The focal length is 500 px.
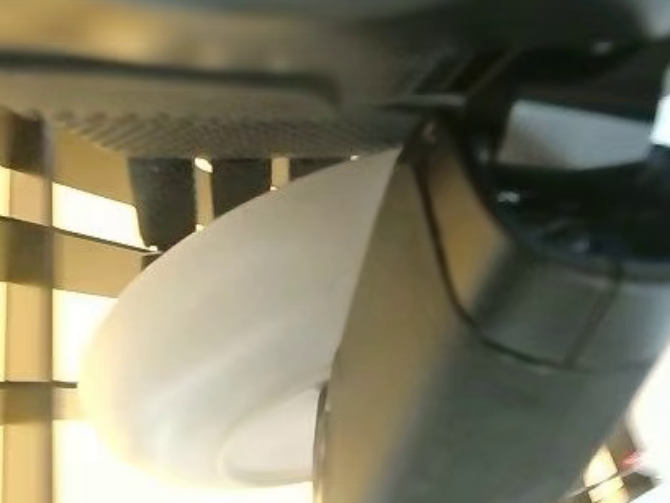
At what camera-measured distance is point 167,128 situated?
0.252ft

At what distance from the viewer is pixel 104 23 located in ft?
0.19

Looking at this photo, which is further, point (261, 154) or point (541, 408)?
point (261, 154)

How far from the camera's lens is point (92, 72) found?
6.2 centimetres

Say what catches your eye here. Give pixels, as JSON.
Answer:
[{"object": "held plate", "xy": [218, 362]}]

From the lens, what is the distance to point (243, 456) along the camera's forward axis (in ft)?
0.39

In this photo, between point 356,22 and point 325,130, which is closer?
point 356,22

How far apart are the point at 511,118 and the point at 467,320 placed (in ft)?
0.07

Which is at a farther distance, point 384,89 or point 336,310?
point 336,310

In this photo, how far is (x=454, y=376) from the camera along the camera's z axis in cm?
6.4

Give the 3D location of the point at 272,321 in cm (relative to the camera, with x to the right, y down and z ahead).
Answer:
(-1.2, 1.4, 9.7)

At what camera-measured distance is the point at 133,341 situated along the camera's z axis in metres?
0.11

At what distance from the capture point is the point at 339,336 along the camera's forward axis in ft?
0.31

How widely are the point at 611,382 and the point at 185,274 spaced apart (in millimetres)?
77

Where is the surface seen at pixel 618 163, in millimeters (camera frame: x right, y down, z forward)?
(30, -9, 59)

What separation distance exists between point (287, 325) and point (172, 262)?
2.9 centimetres

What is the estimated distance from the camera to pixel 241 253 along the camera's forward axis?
0.10 meters

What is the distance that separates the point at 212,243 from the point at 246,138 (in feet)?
0.09
